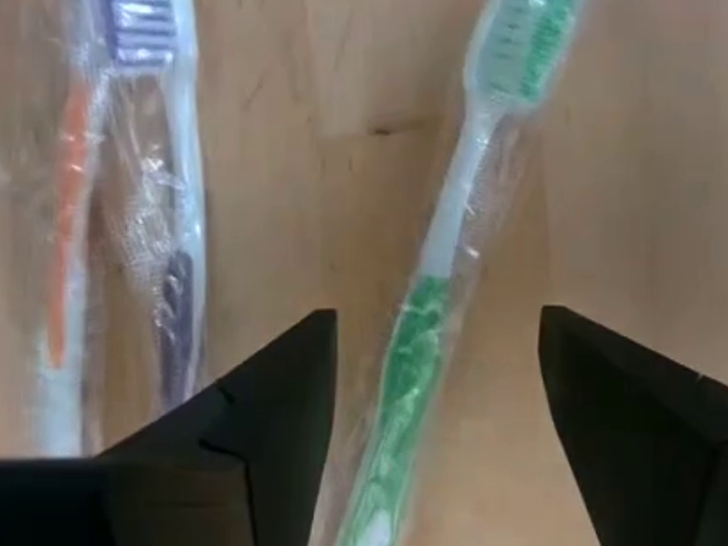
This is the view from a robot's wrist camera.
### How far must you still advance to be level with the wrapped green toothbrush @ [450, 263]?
Roughly 0.6 inches.

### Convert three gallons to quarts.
12 quarts

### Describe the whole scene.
Three toothbrushes in clear plastic wrappers lie on a light wooden surface. A green and white one is on its own between the dark gripper jaws, while one with orange and one with purple lie close together on the left.

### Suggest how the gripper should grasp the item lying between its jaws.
Grip gently across the handle's middle.

